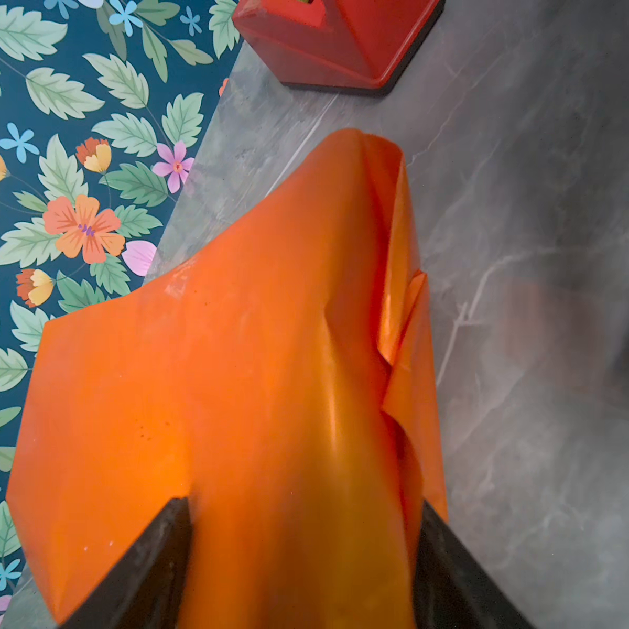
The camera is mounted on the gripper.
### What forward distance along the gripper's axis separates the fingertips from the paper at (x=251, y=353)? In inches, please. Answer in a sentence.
The approach-axis offset between the TCP and the paper at (x=251, y=353) is 0.8 inches.

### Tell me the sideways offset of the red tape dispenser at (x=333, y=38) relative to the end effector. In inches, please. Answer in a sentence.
I need to move sideways to line up with the red tape dispenser at (x=333, y=38), and the move is 0.9 inches right.

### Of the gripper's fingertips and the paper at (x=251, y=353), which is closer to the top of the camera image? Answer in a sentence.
The paper at (x=251, y=353) is closer to the top edge than the gripper's fingertips.

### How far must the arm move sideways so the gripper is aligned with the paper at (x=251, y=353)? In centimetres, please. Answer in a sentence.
The left-right offset of the paper at (x=251, y=353) with respect to the end effector is 1.2 centimetres left.

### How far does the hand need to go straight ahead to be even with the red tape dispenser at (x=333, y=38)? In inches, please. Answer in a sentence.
The approach-axis offset between the TCP and the red tape dispenser at (x=333, y=38) is 7.8 inches.

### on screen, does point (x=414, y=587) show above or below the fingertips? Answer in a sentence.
In the photo, point (x=414, y=587) is below the fingertips.

